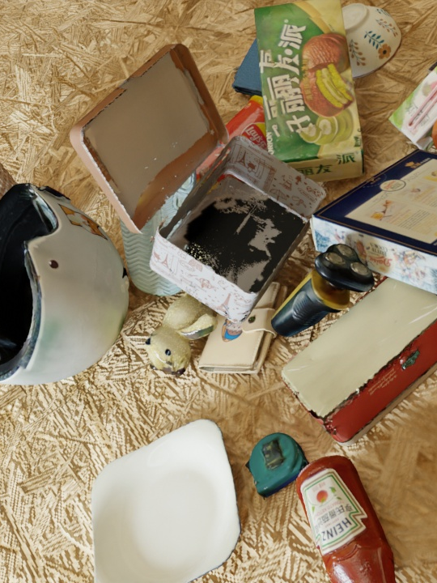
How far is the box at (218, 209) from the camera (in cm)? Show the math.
Opposite edges: (108, 95), (277, 271)
Physical size ≈ 26.6 cm
Apparent size = √((277 − 108)² + (271 − 95)²) = 244 px
Focal length ≈ 740 px
Depth = focal length × physical size / apparent size = 740 × 26.6 / 244 = 80.7 cm
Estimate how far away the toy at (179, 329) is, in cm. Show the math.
Opposite edges: (202, 303), (156, 370)
Physical size ≈ 9.4 cm
Apparent size = √((202 − 156)² + (370 − 303)²) = 81 px
Depth = focal length × physical size / apparent size = 740 × 9.4 / 81 = 85.9 cm
